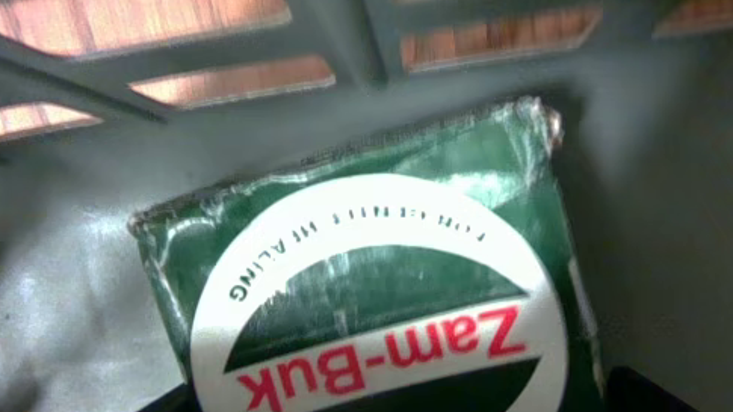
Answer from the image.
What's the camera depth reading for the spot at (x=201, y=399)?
~8.0 cm
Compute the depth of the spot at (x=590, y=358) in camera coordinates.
~7.2 cm
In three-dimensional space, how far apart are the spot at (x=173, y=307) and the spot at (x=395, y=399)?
~3.8 cm
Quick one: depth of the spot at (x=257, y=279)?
~7.8 cm
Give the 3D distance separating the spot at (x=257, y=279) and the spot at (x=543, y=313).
~4.4 cm
